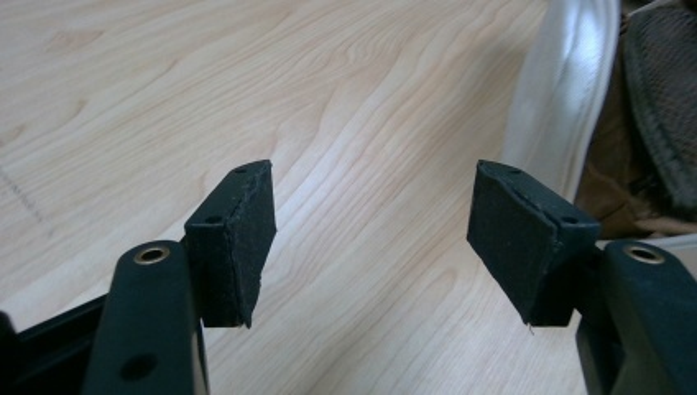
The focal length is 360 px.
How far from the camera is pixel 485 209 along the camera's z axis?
9.6 cm

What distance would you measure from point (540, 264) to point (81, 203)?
201mm

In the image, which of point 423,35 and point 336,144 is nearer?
point 336,144

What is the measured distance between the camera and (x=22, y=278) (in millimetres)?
152

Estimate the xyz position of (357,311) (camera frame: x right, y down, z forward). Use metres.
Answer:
(0.004, 0.052, 0.163)

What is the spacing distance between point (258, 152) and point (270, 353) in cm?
11.1

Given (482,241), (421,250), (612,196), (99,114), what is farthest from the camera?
(99,114)

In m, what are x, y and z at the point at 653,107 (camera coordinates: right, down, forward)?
(0.161, -0.048, 0.187)

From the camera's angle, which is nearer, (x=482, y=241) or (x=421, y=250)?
(x=482, y=241)

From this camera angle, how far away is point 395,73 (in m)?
0.27

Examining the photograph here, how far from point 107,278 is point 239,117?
11.5 centimetres

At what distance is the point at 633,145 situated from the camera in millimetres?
177

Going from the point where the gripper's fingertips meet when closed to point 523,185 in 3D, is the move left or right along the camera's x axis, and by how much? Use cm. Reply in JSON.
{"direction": "right", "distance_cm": 3.8}

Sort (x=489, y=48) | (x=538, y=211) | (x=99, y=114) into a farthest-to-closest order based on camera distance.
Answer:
(x=489, y=48), (x=99, y=114), (x=538, y=211)

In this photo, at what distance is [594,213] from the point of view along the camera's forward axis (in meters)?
0.15

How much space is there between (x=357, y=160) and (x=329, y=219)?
0.04m

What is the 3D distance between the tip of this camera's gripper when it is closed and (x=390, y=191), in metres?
0.10

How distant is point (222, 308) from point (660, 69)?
0.865 ft

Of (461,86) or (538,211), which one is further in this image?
(461,86)

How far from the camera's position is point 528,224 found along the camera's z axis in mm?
79

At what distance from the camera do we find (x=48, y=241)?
16.3 centimetres

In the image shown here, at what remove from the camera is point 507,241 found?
0.286 ft

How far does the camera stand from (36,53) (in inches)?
9.33

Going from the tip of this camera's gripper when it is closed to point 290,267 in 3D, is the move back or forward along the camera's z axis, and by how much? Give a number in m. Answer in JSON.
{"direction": "forward", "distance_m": 0.063}

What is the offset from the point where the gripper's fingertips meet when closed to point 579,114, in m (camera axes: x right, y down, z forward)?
(0.080, -0.026, 0.022)

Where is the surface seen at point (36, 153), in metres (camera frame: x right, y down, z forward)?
(-0.167, -0.023, 0.189)

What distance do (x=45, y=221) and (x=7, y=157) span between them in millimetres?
51
